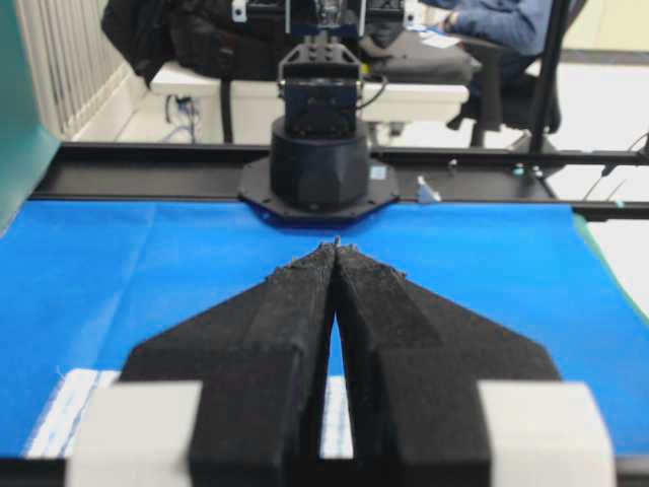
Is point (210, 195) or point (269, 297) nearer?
point (269, 297)

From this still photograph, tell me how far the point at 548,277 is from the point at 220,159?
50.4cm

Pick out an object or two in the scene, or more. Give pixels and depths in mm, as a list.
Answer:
- towel (60, 420): 508 mm

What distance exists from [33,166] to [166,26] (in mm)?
844

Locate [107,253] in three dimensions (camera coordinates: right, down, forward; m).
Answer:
(-0.233, 0.016, 0.731)

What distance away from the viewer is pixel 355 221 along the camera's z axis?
31.52 inches

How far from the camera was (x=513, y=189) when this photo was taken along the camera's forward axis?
2.926ft

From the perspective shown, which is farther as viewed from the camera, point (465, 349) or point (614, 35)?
point (614, 35)

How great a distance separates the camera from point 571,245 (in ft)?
2.49

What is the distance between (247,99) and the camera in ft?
5.40

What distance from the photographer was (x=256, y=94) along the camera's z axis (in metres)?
1.64

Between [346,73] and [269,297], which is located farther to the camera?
[346,73]

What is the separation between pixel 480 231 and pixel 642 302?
0.652 ft

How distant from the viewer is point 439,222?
31.59 inches

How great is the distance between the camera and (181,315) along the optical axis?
24.89 inches

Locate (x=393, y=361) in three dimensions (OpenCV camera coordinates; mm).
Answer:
(10, 15, 78)

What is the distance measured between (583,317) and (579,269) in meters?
0.09

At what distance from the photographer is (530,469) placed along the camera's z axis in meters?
0.06
